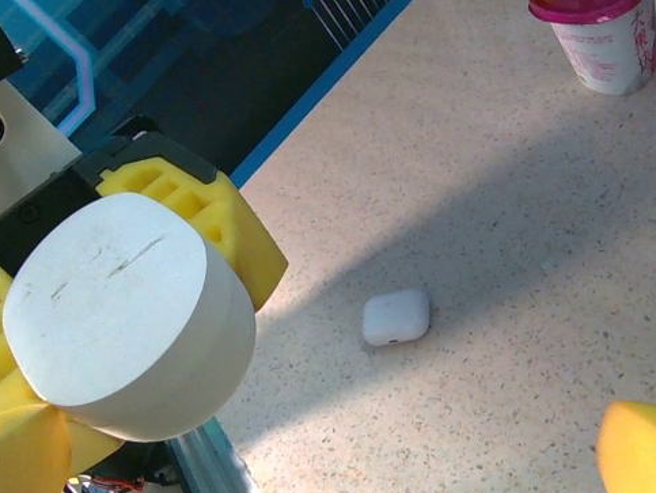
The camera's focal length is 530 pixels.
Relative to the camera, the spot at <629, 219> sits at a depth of 38.6 cm.
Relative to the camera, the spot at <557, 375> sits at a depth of 35.2 cm.
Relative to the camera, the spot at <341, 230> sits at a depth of 57.0 cm.
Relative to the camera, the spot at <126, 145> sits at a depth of 17.8 cm.
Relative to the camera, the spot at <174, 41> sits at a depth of 70.8 cm.
